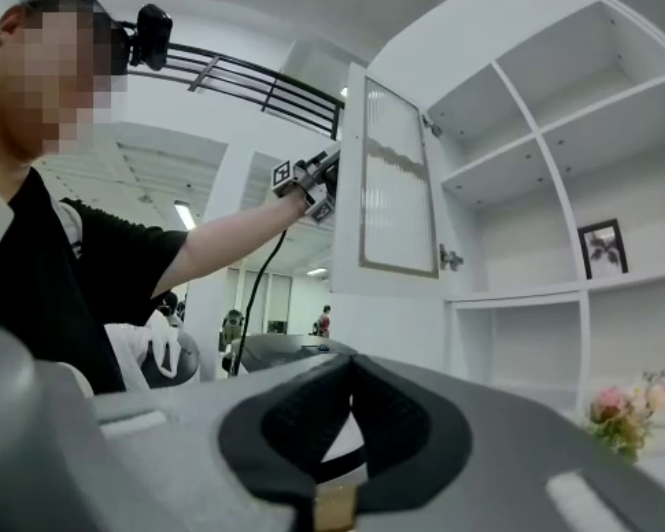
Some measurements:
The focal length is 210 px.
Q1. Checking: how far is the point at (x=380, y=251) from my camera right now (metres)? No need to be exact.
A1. Approximately 0.4 m

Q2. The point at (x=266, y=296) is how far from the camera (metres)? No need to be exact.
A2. Approximately 5.4 m

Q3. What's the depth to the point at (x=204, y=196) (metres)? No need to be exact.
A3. Approximately 2.6 m

